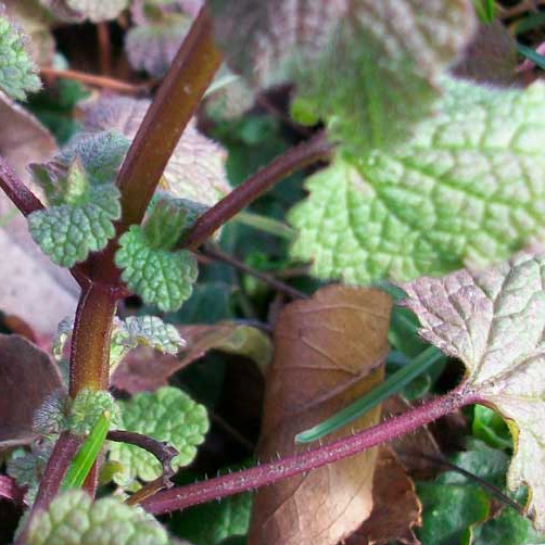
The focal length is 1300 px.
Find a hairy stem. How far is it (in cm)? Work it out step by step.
Pixel: (307, 456)
Endpoints: (144, 508), (473, 397)
Span in the image = sqrt((473 - 144)**2 + (508 - 397)**2) = 347 px
Physical span ~ 5.6 cm
Depth = focal length * physical span / span in the image = 1300 * 5.6 / 347 = 21.0 cm
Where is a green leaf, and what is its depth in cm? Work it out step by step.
Pixel: (160, 255)
Endpoints: (154, 305), (166, 197)
Span in the image = sqrt((166 - 154)**2 + (305 - 197)**2) = 109 px
Physical span ~ 1.6 cm
Depth = focal length * physical span / span in the image = 1300 * 1.6 / 109 = 19.1 cm
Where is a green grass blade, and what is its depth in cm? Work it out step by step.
Pixel: (374, 396)
Endpoints: (295, 442), (441, 352)
Span in the image = sqrt((441 - 295)**2 + (442 - 352)**2) = 172 px
Physical span ~ 3.1 cm
Depth = focal length * physical span / span in the image = 1300 * 3.1 / 172 = 23.4 cm
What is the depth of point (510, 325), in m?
0.222
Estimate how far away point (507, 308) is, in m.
0.223
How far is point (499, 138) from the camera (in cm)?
17.9
